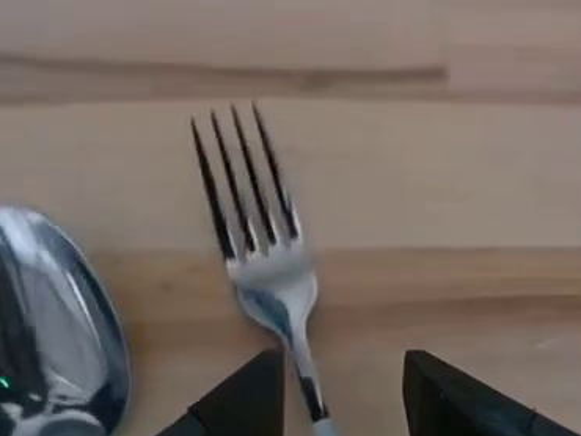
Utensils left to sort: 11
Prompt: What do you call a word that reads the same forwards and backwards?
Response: A palindrome

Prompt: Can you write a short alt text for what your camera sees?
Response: A shiny four-pronged fork lies between dark gripper fingers, with a rounded metal utensil at the left edge.

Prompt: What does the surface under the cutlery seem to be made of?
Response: It seems to be made of wood, with visible grain and planks.

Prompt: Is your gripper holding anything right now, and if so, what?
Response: It doesn't appear to be holding anything.

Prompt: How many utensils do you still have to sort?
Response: 11 utensils

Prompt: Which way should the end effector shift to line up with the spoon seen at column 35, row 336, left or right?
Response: left

